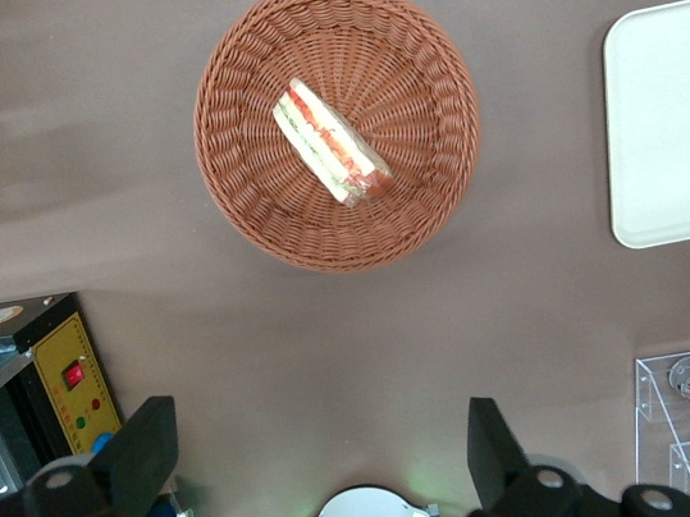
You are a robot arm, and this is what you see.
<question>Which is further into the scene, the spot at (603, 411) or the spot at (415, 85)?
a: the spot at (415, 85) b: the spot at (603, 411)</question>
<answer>b</answer>
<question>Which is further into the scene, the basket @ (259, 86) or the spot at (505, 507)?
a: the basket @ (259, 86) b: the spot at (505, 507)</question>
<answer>a</answer>
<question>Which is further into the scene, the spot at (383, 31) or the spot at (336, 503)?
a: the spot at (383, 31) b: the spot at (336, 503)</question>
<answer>b</answer>
